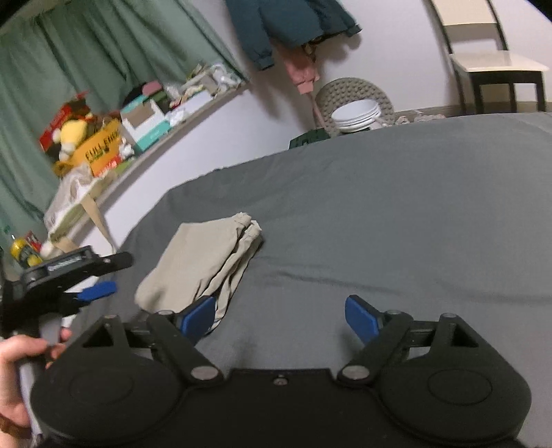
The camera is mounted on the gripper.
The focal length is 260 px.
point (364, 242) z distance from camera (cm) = 26
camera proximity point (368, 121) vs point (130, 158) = point (130, 158)
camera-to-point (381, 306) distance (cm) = 20
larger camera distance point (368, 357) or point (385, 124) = point (385, 124)
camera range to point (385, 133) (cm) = 38
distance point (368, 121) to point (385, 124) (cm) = 14
